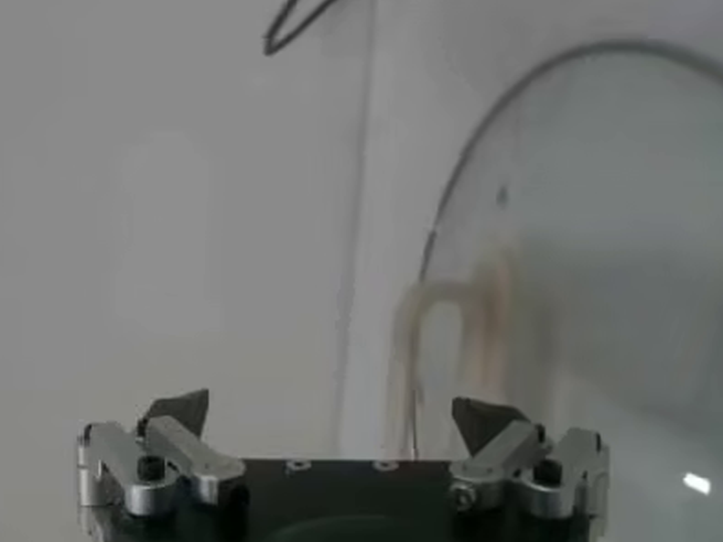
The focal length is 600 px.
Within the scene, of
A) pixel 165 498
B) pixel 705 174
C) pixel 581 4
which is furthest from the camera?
pixel 581 4

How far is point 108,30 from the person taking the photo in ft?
1.62

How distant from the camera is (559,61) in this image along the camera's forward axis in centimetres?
26.8

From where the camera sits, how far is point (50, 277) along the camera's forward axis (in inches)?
19.88

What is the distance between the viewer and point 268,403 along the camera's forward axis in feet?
1.86

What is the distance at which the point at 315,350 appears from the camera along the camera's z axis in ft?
1.88

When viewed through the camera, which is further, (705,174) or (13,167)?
(13,167)

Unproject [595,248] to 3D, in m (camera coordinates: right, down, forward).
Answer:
(0.089, -0.009, 0.239)

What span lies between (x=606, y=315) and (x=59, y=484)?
502mm

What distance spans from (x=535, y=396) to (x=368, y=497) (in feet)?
0.46

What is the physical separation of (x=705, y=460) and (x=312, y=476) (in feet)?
0.39

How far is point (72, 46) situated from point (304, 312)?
1.019 ft

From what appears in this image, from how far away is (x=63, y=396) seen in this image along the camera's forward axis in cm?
51.9

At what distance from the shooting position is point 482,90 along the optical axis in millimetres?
337

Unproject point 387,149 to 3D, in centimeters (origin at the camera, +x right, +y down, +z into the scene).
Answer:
(1.9, -9.7, 48.3)

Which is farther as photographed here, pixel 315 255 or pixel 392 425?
pixel 315 255

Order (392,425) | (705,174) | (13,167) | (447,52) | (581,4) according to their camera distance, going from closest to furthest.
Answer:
(705,174) < (581,4) < (447,52) < (392,425) < (13,167)

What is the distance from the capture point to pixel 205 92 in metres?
0.52

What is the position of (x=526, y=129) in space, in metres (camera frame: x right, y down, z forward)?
(0.076, -0.066, 0.289)

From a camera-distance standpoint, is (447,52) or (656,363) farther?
(447,52)

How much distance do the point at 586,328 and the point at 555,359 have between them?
0.077ft

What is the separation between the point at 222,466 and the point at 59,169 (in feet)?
1.42

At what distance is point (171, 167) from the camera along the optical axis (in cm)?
52.2
